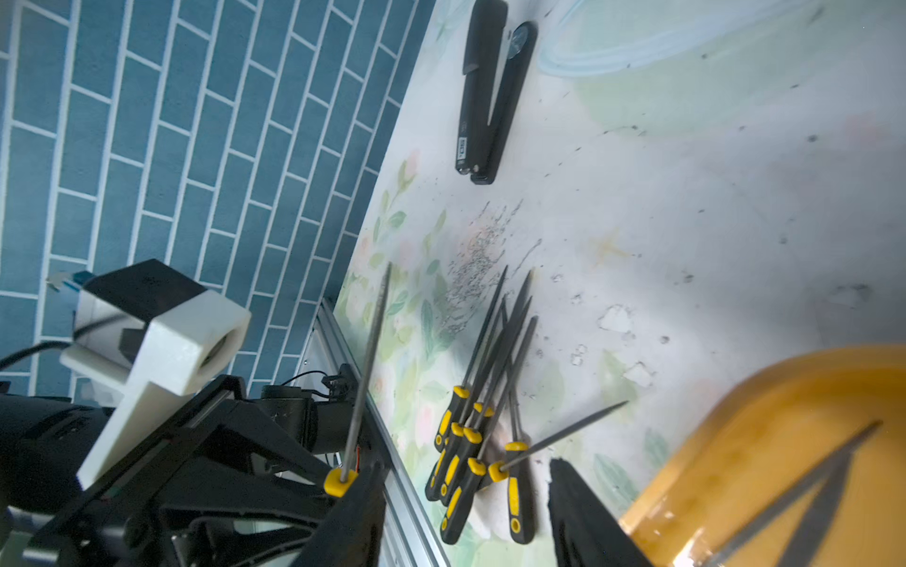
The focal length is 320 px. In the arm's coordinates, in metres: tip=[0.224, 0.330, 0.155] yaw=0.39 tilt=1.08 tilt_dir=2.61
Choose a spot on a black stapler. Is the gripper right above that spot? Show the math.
Black stapler: pixel (482, 126)
Spot straight below the gripper: (645, 442)
Error right in the image ≈ -0.091 m
Error up in the image ≈ 0.258 m
Image right, in the arm's axes = (cos(yaw), sin(yaw)) = (cos(0.39), sin(0.39)) = (0.925, 0.380)
Image up, in the arm's axes = (-sin(yaw), cos(yaw)) = (-0.380, 0.925)
Move = error right * image right + error up * image up = -0.091 * (0.925, 0.380) + 0.258 * (-0.380, 0.925) = (-0.182, 0.204) m
Goal = tip + move = (0.224, 0.330) + (-0.182, 0.204) = (0.042, 0.534) m
Distance to move = sqrt((-0.182)^2 + 0.204^2) = 0.273 m
Lined up (within 0.02 m)? 0.273 >= 0.02, so no
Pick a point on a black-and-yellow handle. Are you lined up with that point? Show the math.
Black-and-yellow handle: pixel (464, 494)
Spot straight below the gripper: (645, 442)
Error right in the image ≈ -0.124 m
Error up in the image ≈ -0.043 m
Image right, in the arm's axes = (cos(yaw), sin(yaw)) = (cos(0.39), sin(0.39)) = (0.925, 0.380)
Image up, in the arm's axes = (-sin(yaw), cos(yaw)) = (-0.380, 0.925)
Move = error right * image right + error up * image up = -0.124 * (0.925, 0.380) + (-0.043) * (-0.380, 0.925) = (-0.098, -0.087) m
Goal = tip + move = (0.224, 0.330) + (-0.098, -0.087) = (0.126, 0.243) m
Distance to move = sqrt((-0.098)^2 + (-0.087)^2) = 0.131 m
Lined up (within 0.02 m)? 0.131 >= 0.02, so no
